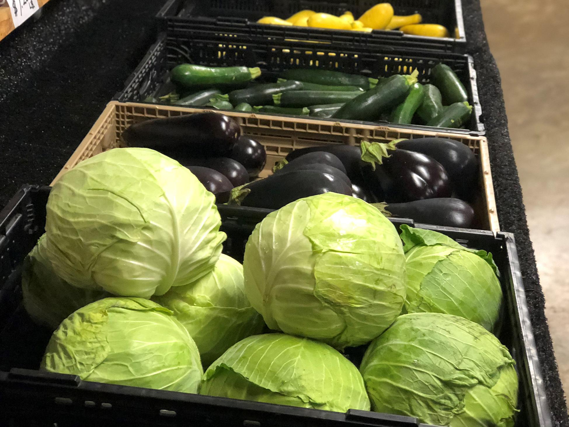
From the image, the width of the green cabbage head at pixel column 131, row 224 is estimated at 19 centimeters.
As far as I can tell, the black plastic crate at pixel column 299, row 59 is 152 centimeters from the camera.
In camera coordinates, the vegetable display bin at pixel column 285, row 142 has a depth of 128 centimeters.
The 3D distance between the green cabbage head at pixel column 131, row 224 and the green zucchini at pixel column 329, row 77 comes to 74 centimeters.
Between the purple eggplant at pixel column 288, row 188 and the yellow squash at pixel column 425, row 30, the lens is nearest to the purple eggplant.
